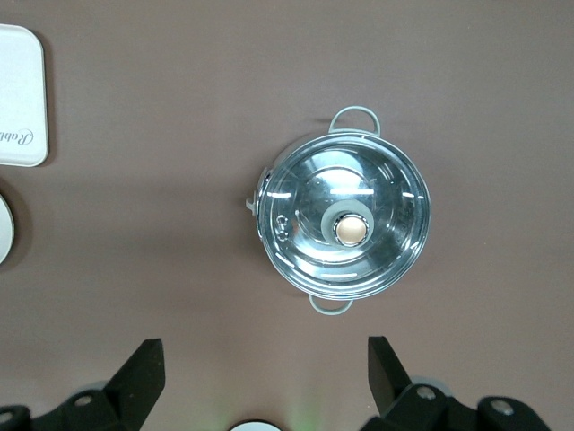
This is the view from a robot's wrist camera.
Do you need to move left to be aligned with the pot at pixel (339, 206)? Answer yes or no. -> No
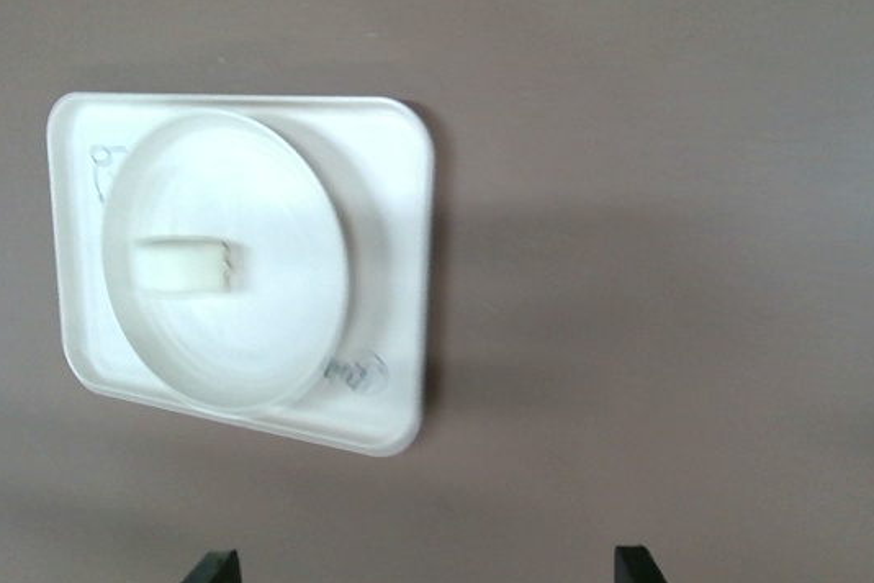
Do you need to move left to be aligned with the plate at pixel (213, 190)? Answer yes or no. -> Yes
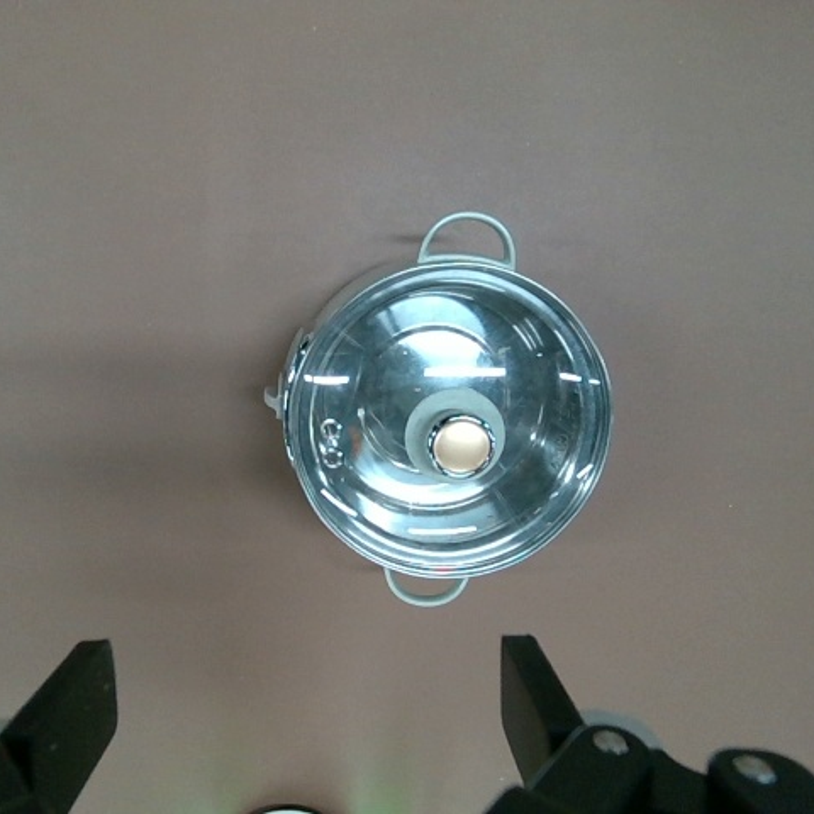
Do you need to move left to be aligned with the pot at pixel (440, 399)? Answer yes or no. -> No
